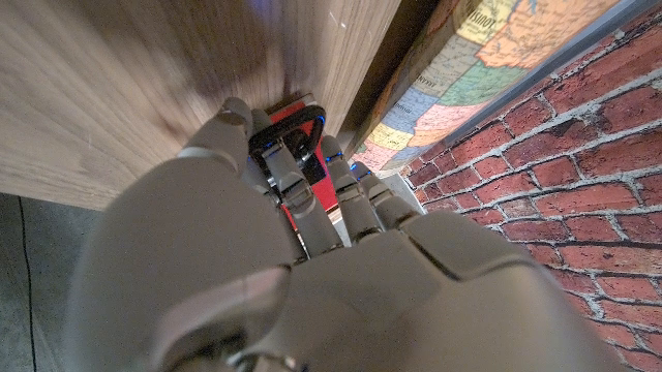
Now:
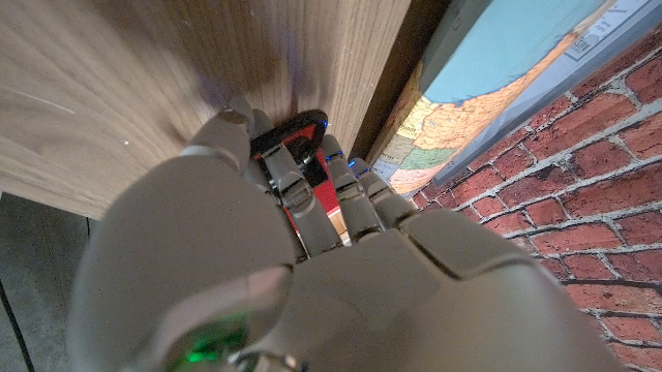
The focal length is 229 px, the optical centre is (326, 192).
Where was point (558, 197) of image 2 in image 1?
[572, 156]
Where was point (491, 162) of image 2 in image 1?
[501, 117]
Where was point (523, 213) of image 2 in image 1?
[529, 173]
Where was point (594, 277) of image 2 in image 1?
[596, 239]
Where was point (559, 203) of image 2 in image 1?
[572, 161]
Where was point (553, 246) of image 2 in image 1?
[557, 208]
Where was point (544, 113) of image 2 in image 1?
[580, 55]
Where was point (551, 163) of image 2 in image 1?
[573, 117]
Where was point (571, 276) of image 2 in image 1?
[571, 238]
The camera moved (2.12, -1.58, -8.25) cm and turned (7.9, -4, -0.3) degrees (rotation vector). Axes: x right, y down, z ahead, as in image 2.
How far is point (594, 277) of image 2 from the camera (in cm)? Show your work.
Same point in image 1: (596, 239)
Lens distortion: small
With the camera's turn undone = (596, 239) rotated by (-7.9, 4, 0.3) degrees = (650, 281)
Shift in x = 650 - 594 = 56 px
Pixels from centre = 650 - 326 = 324 px
Depth = (focal length · move right - pixels from centre · move ahead) / shift = (229 · 2.12 - 324 · (-8.25)) / 56 = (485.48 - (-2673)) / 56 = 3158.48 / 56 = 56.4 cm
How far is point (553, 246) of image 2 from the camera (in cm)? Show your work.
Same point in image 1: (557, 208)
Lens distortion: small
With the camera's turn undone = (557, 208) rotated by (-7.9, 4, 0.3) degrees = (597, 244)
Shift in x = 597 - 553 = 44 px
Pixels from centre = 597 - 326 = 271 px
Depth = (focal length · move right - pixels from centre · move ahead) / shift = (229 · 2.12 - 271 · (-8.25)) / 44 = (485.48 - (-2235.75)) / 44 = 2721.23 / 44 = 61.8 cm
